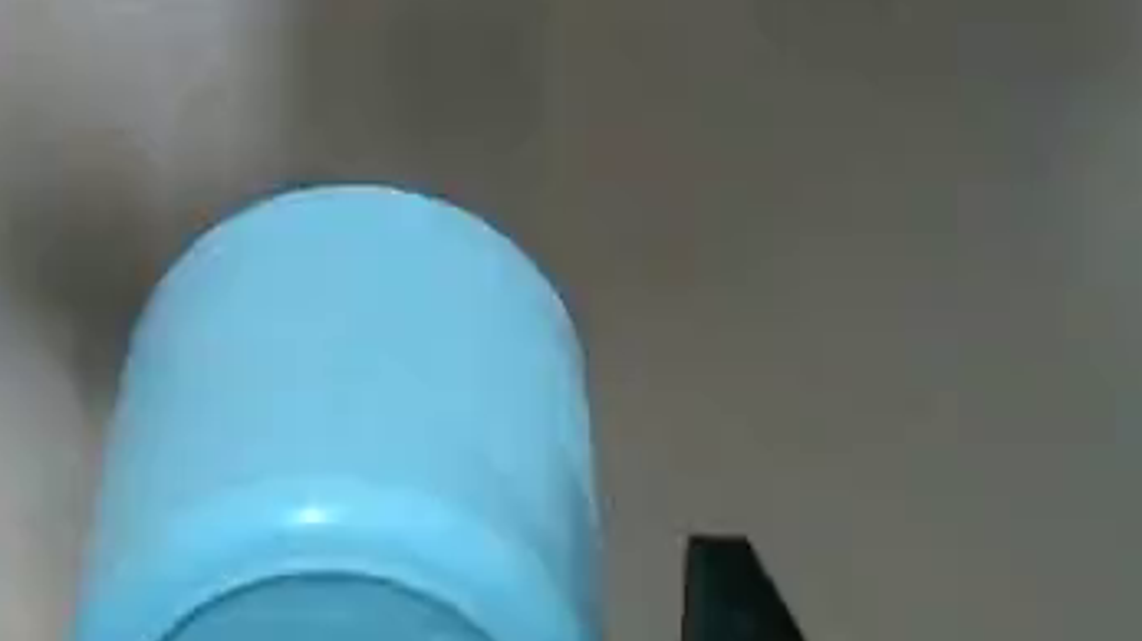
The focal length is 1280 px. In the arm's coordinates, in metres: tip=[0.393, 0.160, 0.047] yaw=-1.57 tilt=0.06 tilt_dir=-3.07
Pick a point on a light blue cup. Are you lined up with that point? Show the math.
Light blue cup: pixel (340, 573)
Where the gripper would land: (316, 560)
Error right in the picture ≈ 0.004 m
Error up in the picture ≈ 0.016 m
Picture right, in the arm's axes = (cos(yaw), sin(yaw)) = (cos(-1.57), sin(-1.57)) = (0.001, -1.000)
Picture up, in the arm's axes = (-sin(yaw), cos(yaw)) = (1.000, 0.001)
Move = error right × picture right + error up × picture up = 0.004 × (0.001, -1.000) + 0.016 × (1.000, 0.001) = (0.016, -0.004) m
New position = tip + move = (0.393, 0.160) + (0.016, -0.004) = (0.409, 0.156) m
Distance to move = √(0.016² + (-0.004)²) = 0.016 m
Lined up (within 0.02 m)? 0.016 < 0.02, so yes
